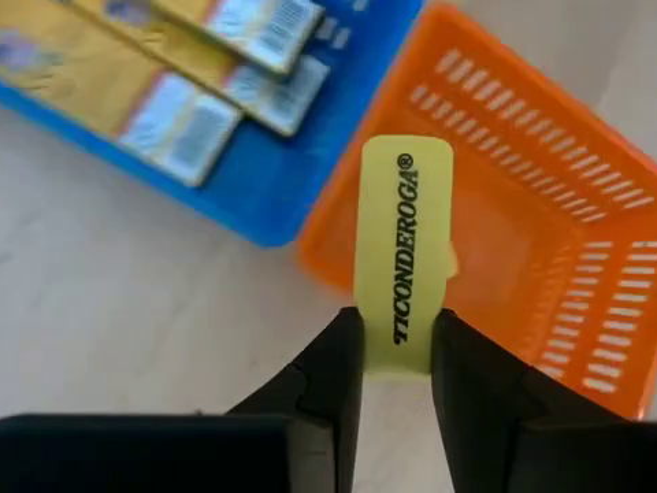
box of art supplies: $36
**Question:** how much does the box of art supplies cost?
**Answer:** the box of art supplies costs $36.

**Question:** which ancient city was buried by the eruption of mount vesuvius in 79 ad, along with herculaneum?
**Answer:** pompeii

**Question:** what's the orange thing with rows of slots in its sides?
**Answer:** it's a plastic basket.

**Question:** Which would the camera see as farther away: the spot at column 158, row 107 or the spot at column 611, row 233?
**Answer:** spot at column 611, row 233

**Question:** How far is the spot @ column 404, row 255 from where the picture was taken? (Unit: centimeters) Number only.
**Answer:** 10.0

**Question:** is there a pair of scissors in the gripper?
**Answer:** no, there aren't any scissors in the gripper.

**Question:** The spot at column 199, row 81 from the spot at column 304, row 178, distance? (Unit: centimeters) Number only.
**Answer:** 6.7

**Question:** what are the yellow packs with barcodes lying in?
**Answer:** a blue tray

